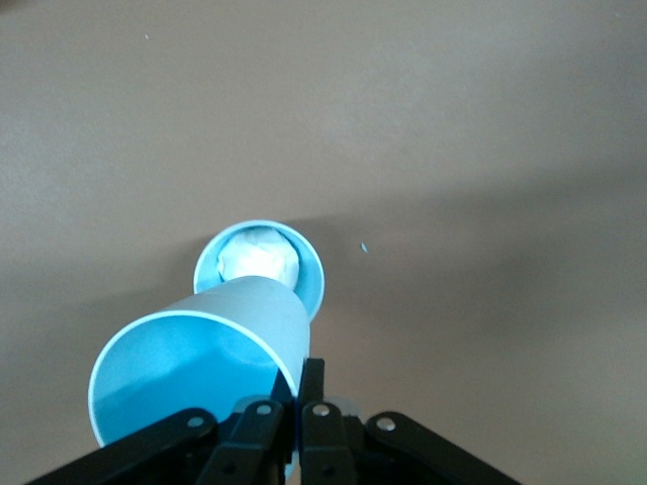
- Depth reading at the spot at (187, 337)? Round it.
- Around 8 inches.
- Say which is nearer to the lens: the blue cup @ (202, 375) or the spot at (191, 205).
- The blue cup @ (202, 375).
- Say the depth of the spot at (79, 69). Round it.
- Around 11 inches.
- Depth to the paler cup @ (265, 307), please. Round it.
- Around 6 inches.
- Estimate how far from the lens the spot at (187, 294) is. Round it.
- Around 12 inches.
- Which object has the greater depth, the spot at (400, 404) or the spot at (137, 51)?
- The spot at (400, 404).
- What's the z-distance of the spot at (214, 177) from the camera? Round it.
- Around 12 inches.
